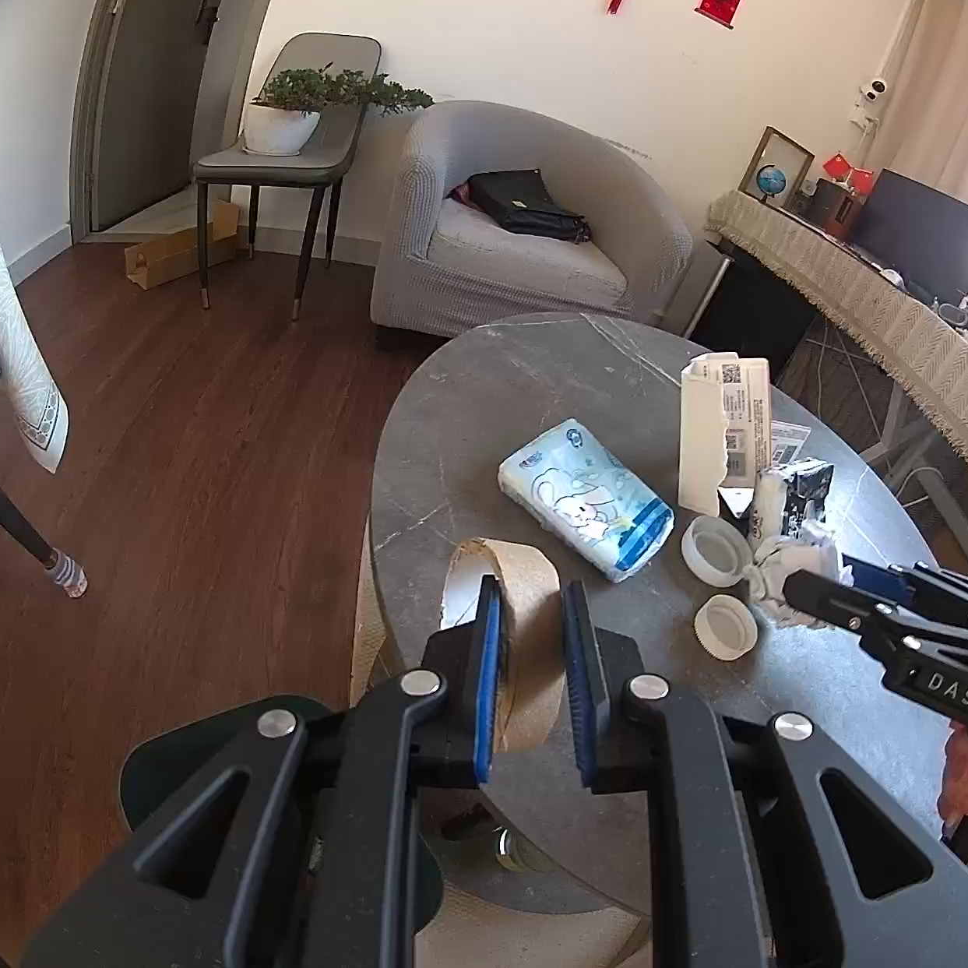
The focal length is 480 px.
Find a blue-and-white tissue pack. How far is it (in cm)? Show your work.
Location: (564, 477)
Edges: (528, 444), (648, 558)
Apparent size = √((648 − 528)² + (558 − 444)²) = 166 px
Actual size ≈ 7.5 cm
Depth = focal length × actual size / apparent size = 480 × 7.5 / 166 = 21.7 cm
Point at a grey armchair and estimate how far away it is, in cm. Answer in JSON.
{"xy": [451, 273], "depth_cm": 97.7}
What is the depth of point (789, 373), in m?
1.64
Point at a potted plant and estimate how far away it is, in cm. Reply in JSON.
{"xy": [283, 115], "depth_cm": 83.7}
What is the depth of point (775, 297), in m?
1.44
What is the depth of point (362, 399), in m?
1.02
